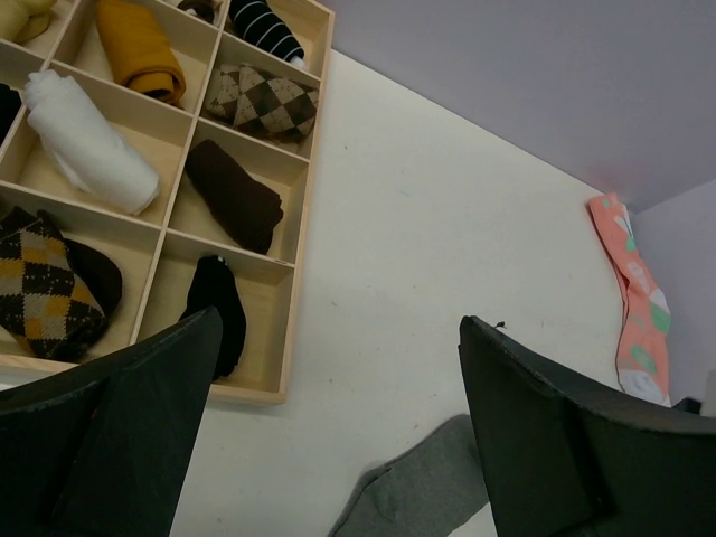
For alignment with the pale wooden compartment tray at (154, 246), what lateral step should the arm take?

156 mm left

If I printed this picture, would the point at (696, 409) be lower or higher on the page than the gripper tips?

lower

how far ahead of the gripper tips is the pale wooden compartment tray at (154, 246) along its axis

152 mm

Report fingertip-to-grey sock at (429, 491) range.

344 mm

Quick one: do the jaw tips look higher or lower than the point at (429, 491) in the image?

higher

